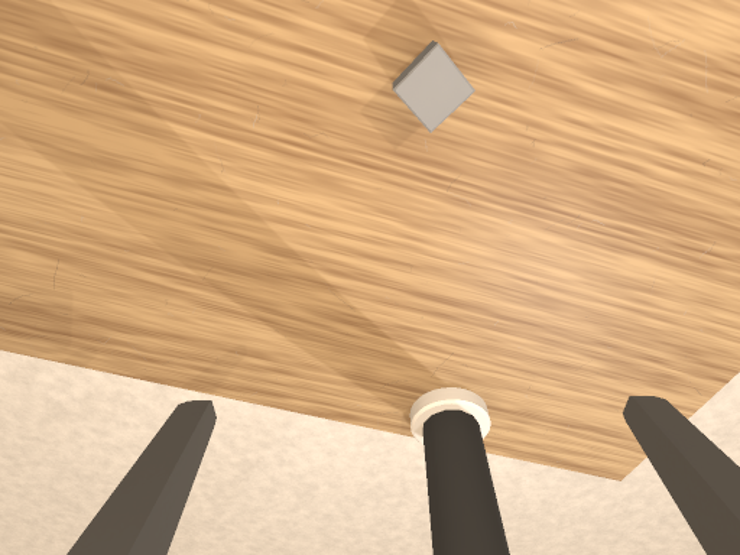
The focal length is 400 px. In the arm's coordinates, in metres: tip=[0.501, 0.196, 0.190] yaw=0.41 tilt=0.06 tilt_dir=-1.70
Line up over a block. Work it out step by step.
Block: at (432, 87)
Going straight down, the gripper lands at: (397, 142)
Offset right in the image: about 0.021 m
Offset up in the image: about 0.043 m
Image right, in the arm's axes = (cos(yaw), sin(yaw)) = (cos(0.41), sin(0.41)) = (0.917, 0.399)
Image up, in the arm's axes = (-sin(yaw), cos(yaw)) = (-0.399, 0.917)
Move = offset right * image right + offset up * image up = 0.021 * (0.917, 0.399) + 0.043 * (-0.399, 0.917) = (0.002, 0.048) m
Target = tip + move = (0.501, 0.196) + (0.002, 0.048) = (0.503, 0.244) m
Length of the move = sqrt(0.002^2 + 0.048^2) = 0.048 m
Already lined up (within 0.02 m)? 0.048 >= 0.02, so no
